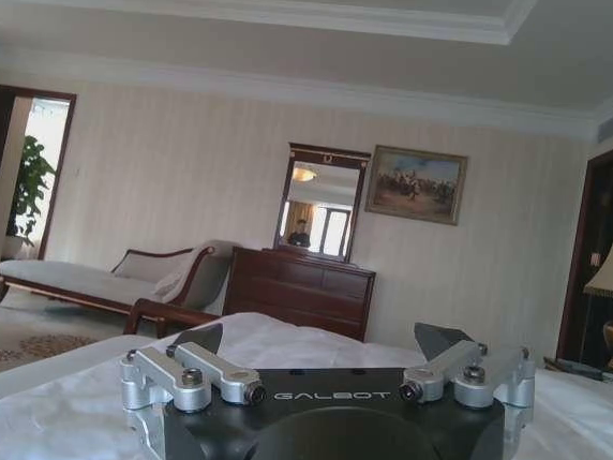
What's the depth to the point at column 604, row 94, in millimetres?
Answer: Maybe 3216 millimetres.
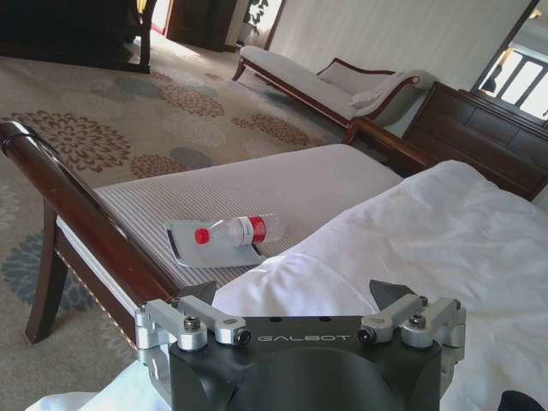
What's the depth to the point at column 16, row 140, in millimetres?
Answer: Maybe 533 millimetres.
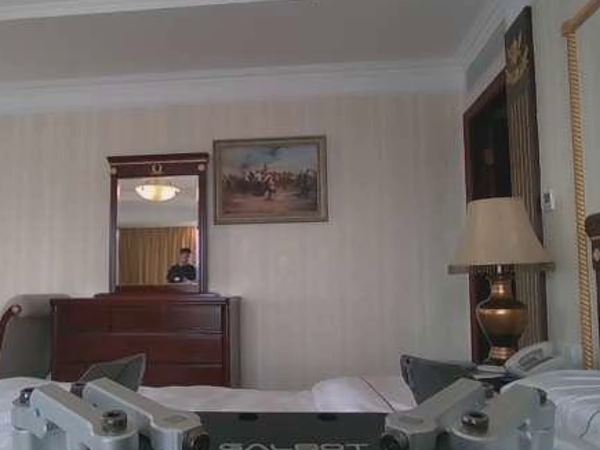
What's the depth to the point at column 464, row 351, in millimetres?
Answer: Maybe 3666 millimetres.
